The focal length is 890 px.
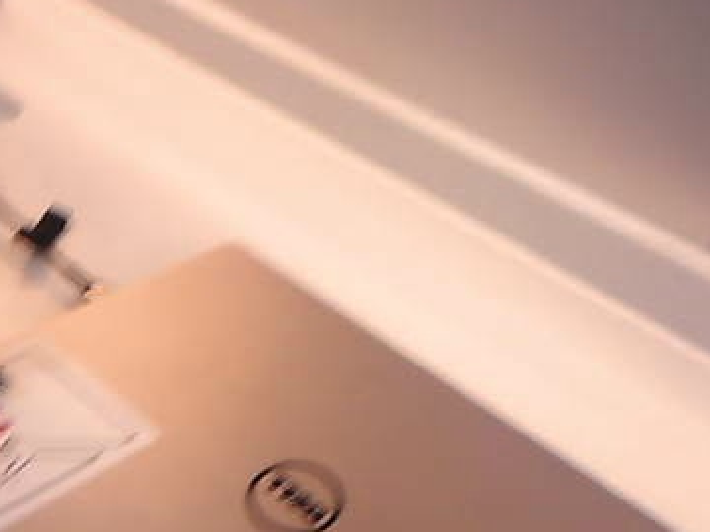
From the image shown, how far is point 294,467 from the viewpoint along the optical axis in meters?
0.39

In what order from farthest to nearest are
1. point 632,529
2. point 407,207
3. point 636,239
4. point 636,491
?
point 407,207 > point 636,239 > point 636,491 > point 632,529

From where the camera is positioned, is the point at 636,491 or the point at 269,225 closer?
the point at 636,491

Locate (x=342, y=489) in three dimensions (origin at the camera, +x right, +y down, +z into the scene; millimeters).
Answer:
(-6, 97, 383)

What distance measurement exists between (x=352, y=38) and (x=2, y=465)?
0.40 m

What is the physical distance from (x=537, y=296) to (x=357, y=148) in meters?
0.19

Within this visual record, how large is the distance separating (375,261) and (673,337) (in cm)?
18.9

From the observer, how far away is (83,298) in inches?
19.51

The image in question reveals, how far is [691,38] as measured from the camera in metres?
0.49

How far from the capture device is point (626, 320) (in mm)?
550

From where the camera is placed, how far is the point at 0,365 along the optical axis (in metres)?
0.42

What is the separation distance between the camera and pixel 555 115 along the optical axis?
22.10 inches

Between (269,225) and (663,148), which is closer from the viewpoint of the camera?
(663,148)

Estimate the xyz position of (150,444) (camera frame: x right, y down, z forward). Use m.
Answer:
(-0.089, 0.078, 0.389)

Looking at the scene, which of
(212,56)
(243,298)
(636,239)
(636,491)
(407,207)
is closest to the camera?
(636,491)

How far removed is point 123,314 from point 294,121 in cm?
28.5

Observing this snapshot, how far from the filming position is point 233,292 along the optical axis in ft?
1.59

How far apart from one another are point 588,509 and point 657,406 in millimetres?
118

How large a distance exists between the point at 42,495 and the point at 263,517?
8.8cm

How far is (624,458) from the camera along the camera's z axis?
45.2 cm

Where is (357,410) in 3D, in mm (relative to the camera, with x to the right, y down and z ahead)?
(1, 69, 423)

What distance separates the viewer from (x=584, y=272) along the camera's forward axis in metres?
0.57

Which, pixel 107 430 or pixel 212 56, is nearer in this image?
pixel 107 430
